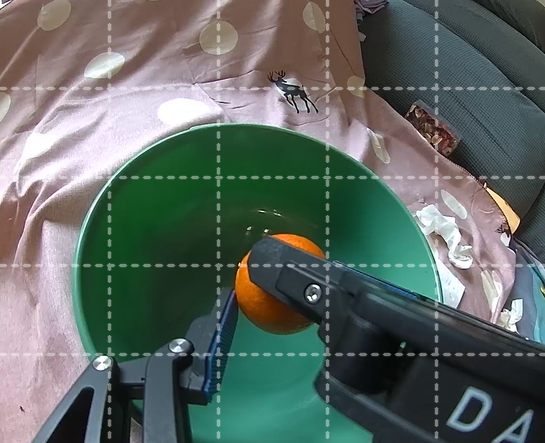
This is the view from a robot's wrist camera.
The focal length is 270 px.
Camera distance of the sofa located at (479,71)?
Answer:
16.7 inches
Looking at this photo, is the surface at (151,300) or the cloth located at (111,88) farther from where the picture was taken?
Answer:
the cloth located at (111,88)
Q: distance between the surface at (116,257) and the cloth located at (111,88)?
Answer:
11.9 inches
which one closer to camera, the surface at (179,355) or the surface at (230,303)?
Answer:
the surface at (179,355)
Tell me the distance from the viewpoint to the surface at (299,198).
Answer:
8.6 inches
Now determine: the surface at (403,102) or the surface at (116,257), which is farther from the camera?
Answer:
the surface at (403,102)
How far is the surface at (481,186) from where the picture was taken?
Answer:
16.3 inches
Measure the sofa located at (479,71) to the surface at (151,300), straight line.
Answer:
30.2 inches
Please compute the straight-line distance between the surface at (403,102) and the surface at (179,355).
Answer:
23.2 inches
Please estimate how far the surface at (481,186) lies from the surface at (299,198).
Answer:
17.6 inches
